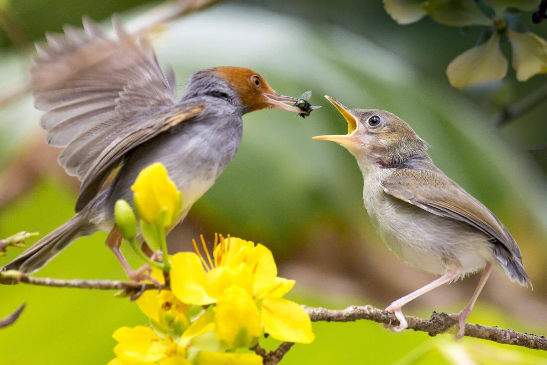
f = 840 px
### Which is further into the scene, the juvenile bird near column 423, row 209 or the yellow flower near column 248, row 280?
The juvenile bird is the farther one.

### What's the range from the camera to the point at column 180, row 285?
About 233 mm.

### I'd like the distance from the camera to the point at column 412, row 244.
That's 309 mm.

